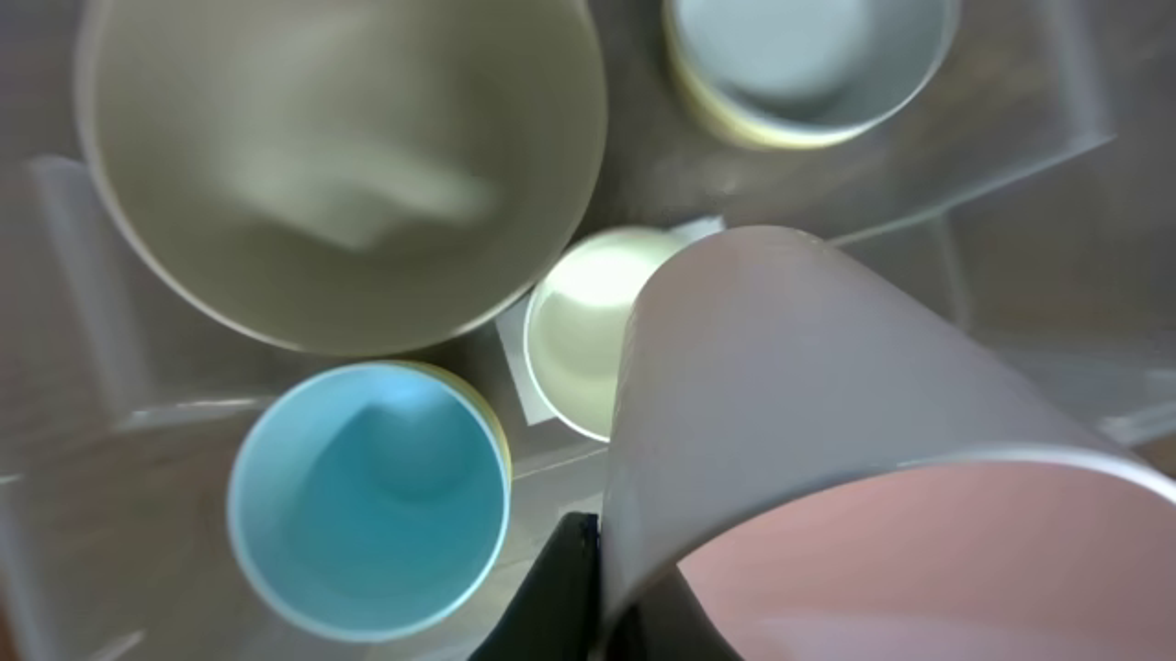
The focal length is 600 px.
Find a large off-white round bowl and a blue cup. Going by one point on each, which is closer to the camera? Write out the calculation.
Large off-white round bowl: at (344, 145), depth: about 26.6 cm
Blue cup: at (370, 483), depth: about 23.8 cm
Comparison: 23.8 < 26.6
Answer: blue cup
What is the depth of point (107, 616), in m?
0.28
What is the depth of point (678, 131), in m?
0.30
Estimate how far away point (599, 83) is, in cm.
20.3
